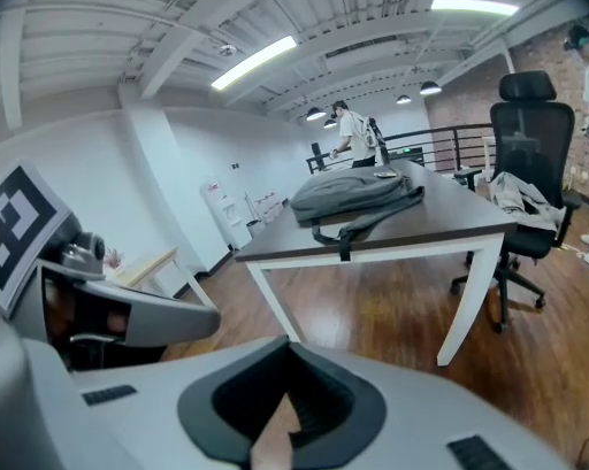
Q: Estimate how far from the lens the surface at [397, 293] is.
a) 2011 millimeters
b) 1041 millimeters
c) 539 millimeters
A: b
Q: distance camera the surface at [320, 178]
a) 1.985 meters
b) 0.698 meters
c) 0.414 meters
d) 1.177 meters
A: b
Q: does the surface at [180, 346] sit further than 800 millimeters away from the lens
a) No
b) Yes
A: b
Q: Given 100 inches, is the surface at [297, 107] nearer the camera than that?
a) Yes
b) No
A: b
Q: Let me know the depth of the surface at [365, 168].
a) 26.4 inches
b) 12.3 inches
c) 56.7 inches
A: a
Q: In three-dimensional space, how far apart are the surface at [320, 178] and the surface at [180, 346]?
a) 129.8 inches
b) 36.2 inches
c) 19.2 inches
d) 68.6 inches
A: d
